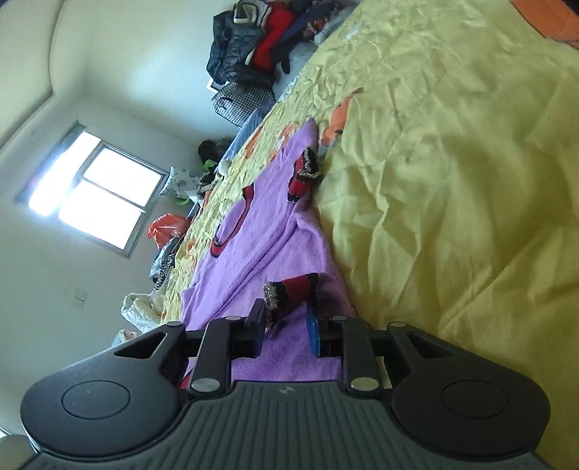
1. What is the depth separation between point <480, 173> and the red cuff at <290, 293>, the farther of the two?
4 centimetres
2. So how far away from us is point <216, 315> in this picture?
35 centimetres
3. Please tell me the depth of point <91, 123> as seen from the camera.
240 centimetres
4. I need to know: is point <247, 27> over 70 centimetres from the camera? True or false?
true
5. How far does point <247, 27> sit from the red cuff at <290, 293>?
203 centimetres
6. Tell me the distance between the camera and point <190, 178>.
268 centimetres
